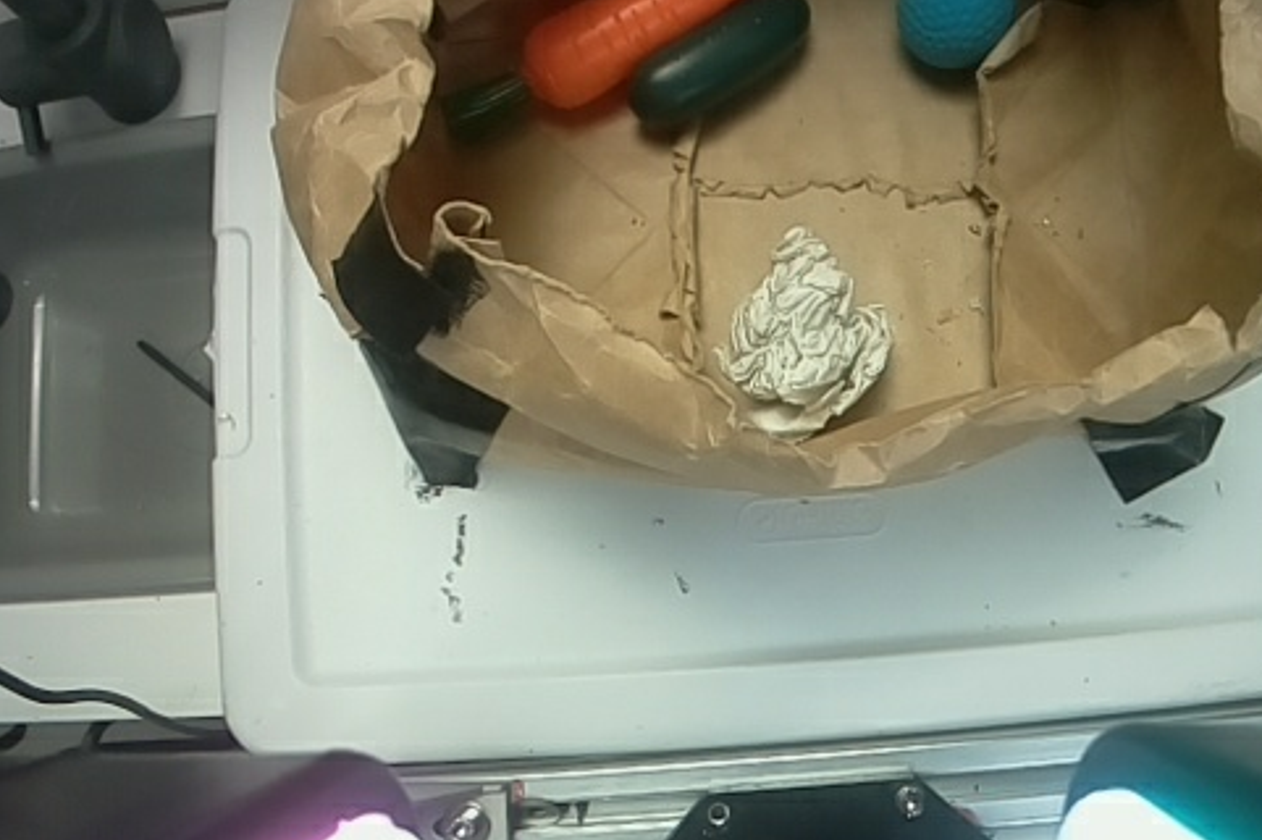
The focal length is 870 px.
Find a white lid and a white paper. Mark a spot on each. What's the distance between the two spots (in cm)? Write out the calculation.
White lid: at (833, 597), depth ≈ 28.6 cm
White paper: at (809, 334), depth ≈ 26.2 cm
Offset in the image plane ≈ 8.3 cm
Depth offset = 28.6 − 26.2 = 2.4 cm
Total distance = √(offset in the image plane² + depth offset²) = √(8.3² + 2.4²) = 8.6 cm
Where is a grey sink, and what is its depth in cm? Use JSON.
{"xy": [56, 384], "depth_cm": 36.1}
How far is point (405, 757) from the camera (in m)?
0.288
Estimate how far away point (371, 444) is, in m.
0.298
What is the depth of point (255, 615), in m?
0.294
